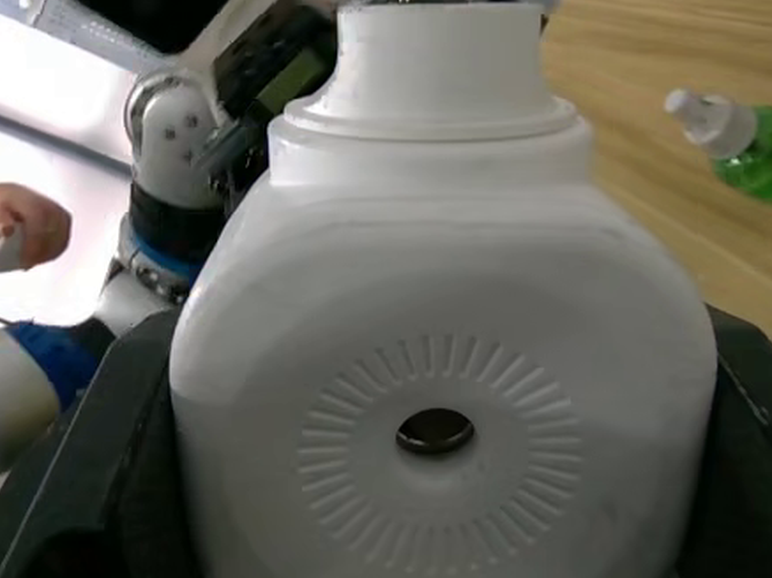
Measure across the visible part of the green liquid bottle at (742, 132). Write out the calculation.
Real size ≈ 3.9 cm
Edge pixels: (722, 178), (754, 107)
Size in pixels = √((754 - 722)² + (178 - 107)²) = 78 px
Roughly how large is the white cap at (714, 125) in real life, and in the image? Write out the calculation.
Real size ≈ 4.5 cm
Edge pixels: (665, 106), (752, 141)
Size in pixels = √((752 - 665)² + (141 - 106)²) = 94 px
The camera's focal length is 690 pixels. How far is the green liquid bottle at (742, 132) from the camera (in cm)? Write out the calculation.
Depth = focal length × real size / size in pixels = 690 × 3.9 / 78 = 34.5 cm
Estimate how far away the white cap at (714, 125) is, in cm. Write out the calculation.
Depth = focal length × real size / size in pixels = 690 × 4.5 / 94 = 33.0 cm
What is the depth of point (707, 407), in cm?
7.1
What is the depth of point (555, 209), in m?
0.065
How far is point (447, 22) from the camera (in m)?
0.065
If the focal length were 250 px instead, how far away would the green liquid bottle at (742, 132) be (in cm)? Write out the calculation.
Depth = focal length × real size / size in pixels = 250 × 3.9 / 78 = 12.5 cm
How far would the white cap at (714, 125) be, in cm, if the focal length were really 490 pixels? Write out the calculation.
Depth = focal length × real size / size in pixels = 490 × 4.5 / 94 = 23.5 cm
